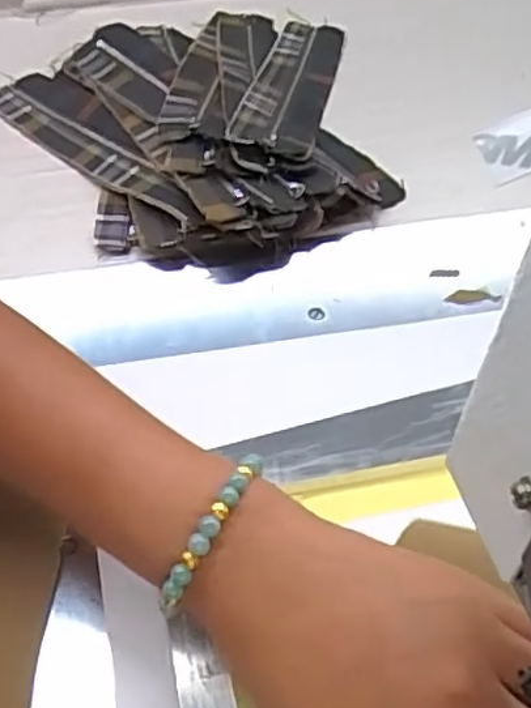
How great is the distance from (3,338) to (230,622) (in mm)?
139

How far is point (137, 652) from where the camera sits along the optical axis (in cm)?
30.8

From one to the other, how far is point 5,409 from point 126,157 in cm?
28.2

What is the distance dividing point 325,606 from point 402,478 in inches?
4.71

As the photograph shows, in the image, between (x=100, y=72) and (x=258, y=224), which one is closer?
(x=258, y=224)

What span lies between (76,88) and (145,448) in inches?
16.17

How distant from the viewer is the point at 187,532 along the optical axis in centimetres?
27.1

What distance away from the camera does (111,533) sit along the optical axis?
11.12 inches

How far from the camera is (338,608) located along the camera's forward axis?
0.261 m

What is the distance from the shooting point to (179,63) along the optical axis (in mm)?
571

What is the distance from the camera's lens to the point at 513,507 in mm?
192

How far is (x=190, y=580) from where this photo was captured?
27.1cm

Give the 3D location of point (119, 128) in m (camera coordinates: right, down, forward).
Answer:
(-0.104, -0.160, 0.553)

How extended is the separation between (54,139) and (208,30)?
0.593 feet

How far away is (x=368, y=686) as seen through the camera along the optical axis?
0.249m

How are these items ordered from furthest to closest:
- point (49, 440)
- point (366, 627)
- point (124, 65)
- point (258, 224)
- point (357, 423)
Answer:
point (124, 65)
point (258, 224)
point (357, 423)
point (49, 440)
point (366, 627)

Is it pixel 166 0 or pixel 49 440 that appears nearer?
pixel 49 440

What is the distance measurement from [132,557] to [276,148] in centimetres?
30.1

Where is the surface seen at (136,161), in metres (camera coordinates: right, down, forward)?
(-0.086, -0.128, 0.518)

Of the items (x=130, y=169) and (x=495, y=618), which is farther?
(x=130, y=169)

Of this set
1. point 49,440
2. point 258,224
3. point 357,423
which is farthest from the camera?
point 258,224

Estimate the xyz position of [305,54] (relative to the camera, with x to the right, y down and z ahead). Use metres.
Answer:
(0.032, -0.246, 0.655)

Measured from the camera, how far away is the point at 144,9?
71.7 cm
